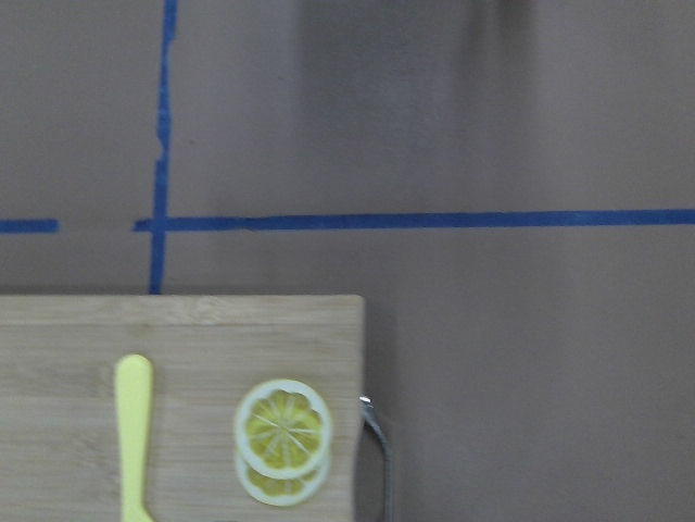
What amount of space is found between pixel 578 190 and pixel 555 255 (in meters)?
0.045

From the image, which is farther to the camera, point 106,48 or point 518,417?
point 106,48

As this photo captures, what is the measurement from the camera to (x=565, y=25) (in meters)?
0.336

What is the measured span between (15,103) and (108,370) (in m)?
0.203

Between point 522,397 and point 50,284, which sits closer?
point 522,397

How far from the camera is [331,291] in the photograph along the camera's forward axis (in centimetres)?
33.1

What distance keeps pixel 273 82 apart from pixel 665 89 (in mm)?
261

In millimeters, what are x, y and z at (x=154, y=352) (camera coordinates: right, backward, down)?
(-124, -321, 60)

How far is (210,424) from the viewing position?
0.313 m

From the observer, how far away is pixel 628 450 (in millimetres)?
314

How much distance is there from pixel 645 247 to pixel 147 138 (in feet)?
1.115

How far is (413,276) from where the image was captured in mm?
329

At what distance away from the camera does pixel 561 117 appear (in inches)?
13.04

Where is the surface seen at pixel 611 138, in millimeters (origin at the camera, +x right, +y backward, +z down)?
(172, -328, -79)

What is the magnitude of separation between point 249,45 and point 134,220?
0.145 metres

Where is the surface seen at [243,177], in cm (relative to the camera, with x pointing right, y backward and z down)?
(-7.1, -34.1, -5.5)

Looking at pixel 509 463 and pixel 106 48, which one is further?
pixel 106 48

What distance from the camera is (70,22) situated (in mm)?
359

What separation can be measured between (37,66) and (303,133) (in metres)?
0.200

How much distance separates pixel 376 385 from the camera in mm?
325

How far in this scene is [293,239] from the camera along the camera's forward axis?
33.6 cm
